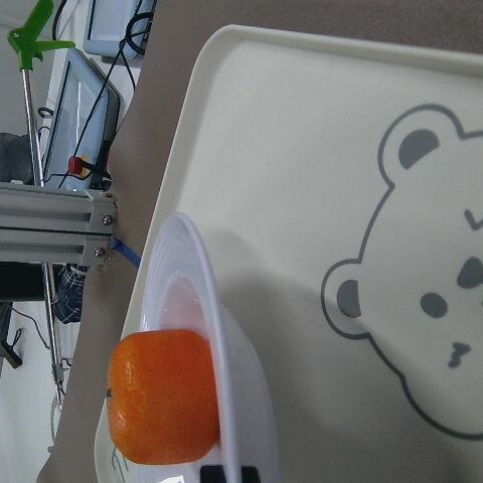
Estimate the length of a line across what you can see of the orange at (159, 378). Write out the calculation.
Real size ≈ 5.3 cm
Edges: (156, 331), (166, 463)
Size in pixels = √((166 - 156)² + (463 - 331)²) = 132 px
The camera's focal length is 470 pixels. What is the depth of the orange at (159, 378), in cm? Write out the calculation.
Distance from the camera = focal length × real size / size in pixels = 470 × 5.3 / 132 = 18.9 cm
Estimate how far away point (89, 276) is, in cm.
47.5
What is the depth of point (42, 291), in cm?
87.1
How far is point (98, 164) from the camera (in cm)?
71.5
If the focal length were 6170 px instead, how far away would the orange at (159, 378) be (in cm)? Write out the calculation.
Distance from the camera = focal length × real size / size in pixels = 6170 × 5.3 / 132 = 247.7 cm
